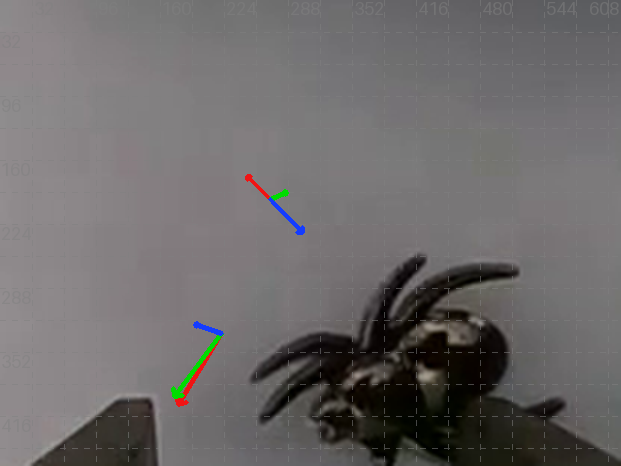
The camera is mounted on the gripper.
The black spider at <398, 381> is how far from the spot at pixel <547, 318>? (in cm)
Estimated: 1.9 centimeters.
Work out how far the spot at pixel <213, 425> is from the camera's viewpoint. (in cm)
Somewhere near 11.8 centimeters.
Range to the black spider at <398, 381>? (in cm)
Roughly 11.0 centimeters from the viewpoint.
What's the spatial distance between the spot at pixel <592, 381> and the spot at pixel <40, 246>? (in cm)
~6.9 centimeters
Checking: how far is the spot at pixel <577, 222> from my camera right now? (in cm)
I'd say 11.4 centimeters.
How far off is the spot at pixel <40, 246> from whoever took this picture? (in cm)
That's 12.2 centimeters.
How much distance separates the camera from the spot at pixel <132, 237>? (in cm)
Its depth is about 12.0 centimeters.
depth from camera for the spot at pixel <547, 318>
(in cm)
The camera is 11.4 centimeters from the spot at pixel <547, 318>.
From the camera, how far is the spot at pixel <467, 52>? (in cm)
Its depth is about 11.6 centimeters.
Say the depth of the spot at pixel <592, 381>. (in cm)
Around 11.3 centimeters.
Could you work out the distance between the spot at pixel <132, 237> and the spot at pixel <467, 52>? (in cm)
Around 4.6 centimeters, point to point.
